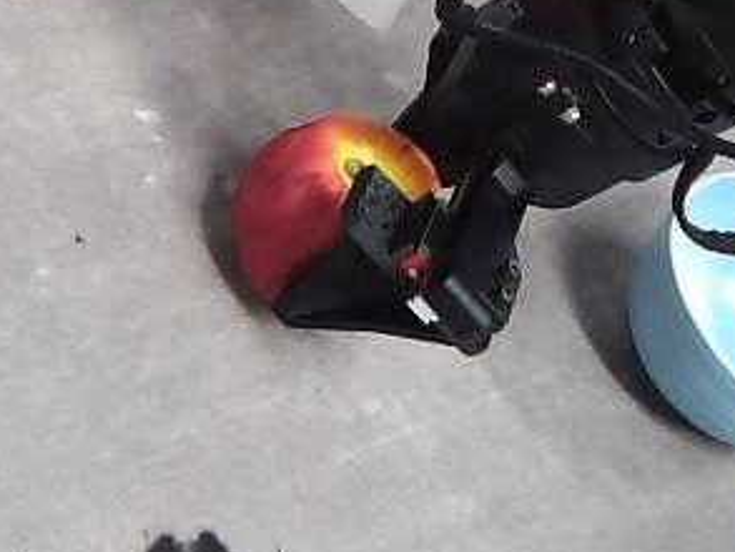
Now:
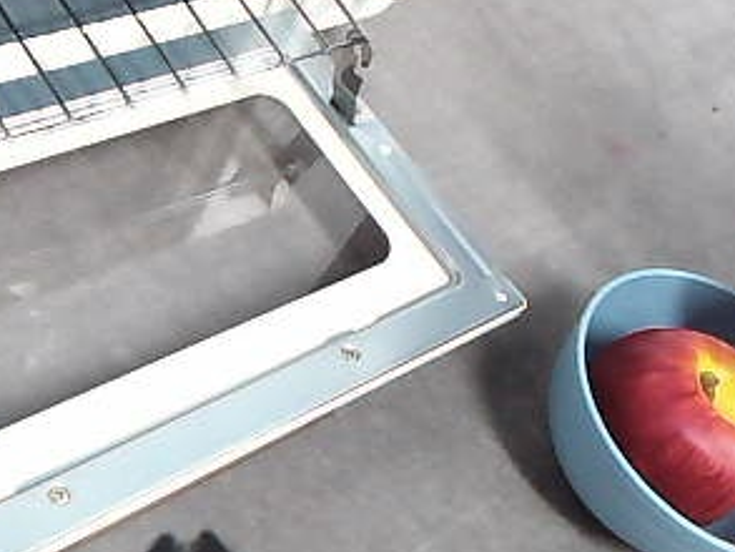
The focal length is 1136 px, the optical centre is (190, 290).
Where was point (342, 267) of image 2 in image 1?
hidden
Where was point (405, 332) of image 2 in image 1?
hidden
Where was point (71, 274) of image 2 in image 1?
[193, 108]
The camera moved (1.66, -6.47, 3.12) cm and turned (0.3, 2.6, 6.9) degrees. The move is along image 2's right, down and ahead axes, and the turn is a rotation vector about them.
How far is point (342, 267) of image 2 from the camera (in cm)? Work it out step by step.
In image 1: hidden, so can't triangulate
Depth ~ 48.3 cm
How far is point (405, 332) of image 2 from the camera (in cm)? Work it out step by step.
In image 1: hidden, so can't triangulate
Depth ~ 41.4 cm
